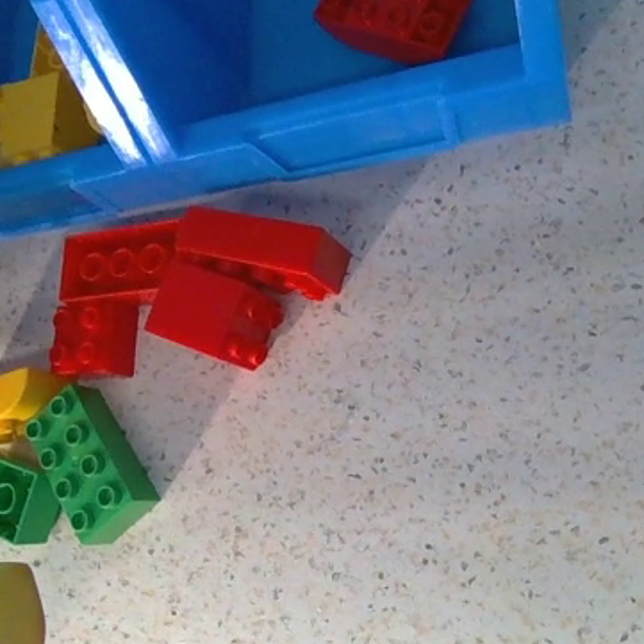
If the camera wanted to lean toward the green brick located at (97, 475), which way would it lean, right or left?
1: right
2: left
2
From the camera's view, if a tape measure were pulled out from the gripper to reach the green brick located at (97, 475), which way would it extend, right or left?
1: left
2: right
1
